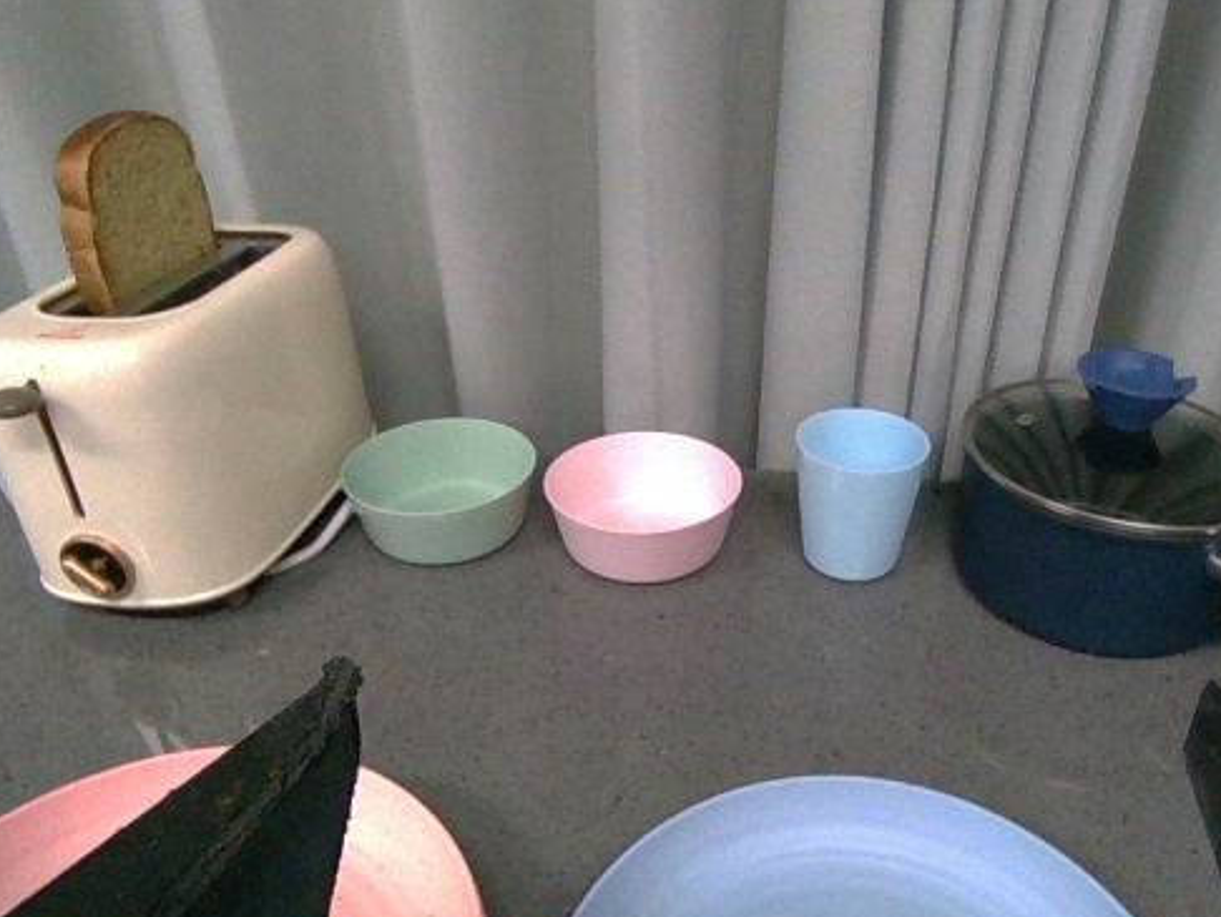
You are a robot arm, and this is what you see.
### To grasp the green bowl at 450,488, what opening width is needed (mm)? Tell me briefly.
111mm wide.

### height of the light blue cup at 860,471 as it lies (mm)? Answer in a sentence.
It's 79mm tall.

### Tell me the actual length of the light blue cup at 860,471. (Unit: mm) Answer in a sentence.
I'd put the light blue cup at 860,471 at 105mm.

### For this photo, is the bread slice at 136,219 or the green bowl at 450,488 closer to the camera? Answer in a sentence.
The bread slice is in front.

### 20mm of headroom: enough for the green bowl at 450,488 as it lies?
Nope

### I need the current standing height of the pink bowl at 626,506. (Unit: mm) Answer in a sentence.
It's 44mm tall.

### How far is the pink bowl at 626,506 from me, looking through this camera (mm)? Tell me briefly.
645mm or so.

